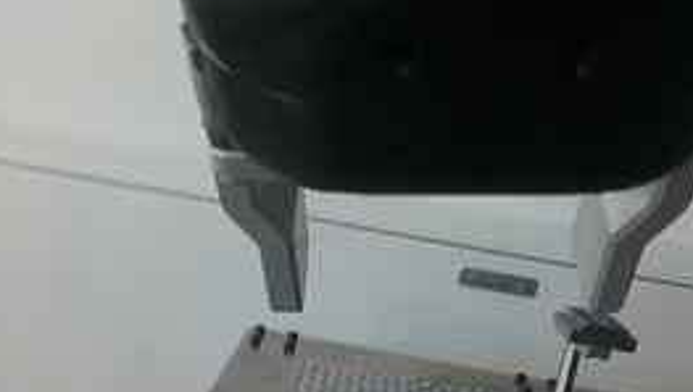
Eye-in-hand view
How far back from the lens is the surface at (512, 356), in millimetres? I'd estimate 1173 mm.
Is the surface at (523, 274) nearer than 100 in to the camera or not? Yes
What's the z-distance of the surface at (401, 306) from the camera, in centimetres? The camera is 117.0 cm from the surface at (401, 306).
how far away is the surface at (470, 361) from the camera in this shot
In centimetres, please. 117.7 cm.
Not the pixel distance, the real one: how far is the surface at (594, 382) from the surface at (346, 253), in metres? Close to 0.419 m.
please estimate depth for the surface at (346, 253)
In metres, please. Somewhere near 1.163 m.
